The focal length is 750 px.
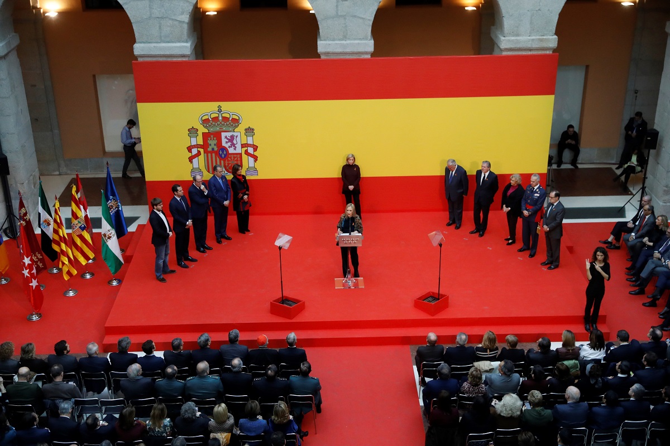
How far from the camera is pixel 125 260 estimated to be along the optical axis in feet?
49.3

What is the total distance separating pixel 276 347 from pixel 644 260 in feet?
22.5

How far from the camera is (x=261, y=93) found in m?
15.4

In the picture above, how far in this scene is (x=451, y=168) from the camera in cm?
1509

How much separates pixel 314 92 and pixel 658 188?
7668 millimetres

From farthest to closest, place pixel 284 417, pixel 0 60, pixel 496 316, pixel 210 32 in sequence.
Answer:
1. pixel 210 32
2. pixel 0 60
3. pixel 496 316
4. pixel 284 417

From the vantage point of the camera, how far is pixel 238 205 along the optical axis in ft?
49.7

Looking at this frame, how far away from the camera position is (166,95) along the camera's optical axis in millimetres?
15328

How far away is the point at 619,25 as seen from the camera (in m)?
18.6

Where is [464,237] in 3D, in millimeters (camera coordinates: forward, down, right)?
(15180, 290, 2631)

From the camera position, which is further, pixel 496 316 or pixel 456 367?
pixel 496 316

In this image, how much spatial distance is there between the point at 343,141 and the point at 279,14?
184 inches

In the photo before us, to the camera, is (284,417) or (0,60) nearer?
(284,417)

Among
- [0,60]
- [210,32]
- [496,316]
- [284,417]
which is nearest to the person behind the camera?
[284,417]

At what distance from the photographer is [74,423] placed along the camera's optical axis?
29.7 ft

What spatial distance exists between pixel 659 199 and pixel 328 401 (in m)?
9.18

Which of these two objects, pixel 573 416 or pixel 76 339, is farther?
pixel 76 339

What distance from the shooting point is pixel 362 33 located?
601 inches

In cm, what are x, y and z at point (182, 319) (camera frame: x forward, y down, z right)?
(1253, 163, -257)

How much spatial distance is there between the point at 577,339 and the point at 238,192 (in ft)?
22.9

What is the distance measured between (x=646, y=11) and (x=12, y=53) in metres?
14.8

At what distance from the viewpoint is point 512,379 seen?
9.88 metres

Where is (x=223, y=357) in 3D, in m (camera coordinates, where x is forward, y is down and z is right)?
(10.70, 1.93, -1.60)
